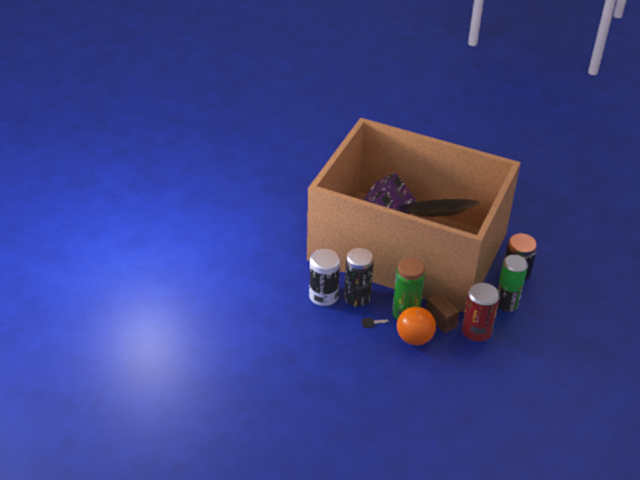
distance camera to the jar at (408, 285) - 207 cm
the plate at (439, 206) range from camera - 231 cm
distance from camera to the can at (511, 282) - 212 cm
estimated 3D distance, point (471, 444) to point (381, 196) - 63 cm
point (225, 466)-point (381, 196) closer to camera - point (225, 466)
dist the can at (511, 282) to point (417, 287) - 21 cm
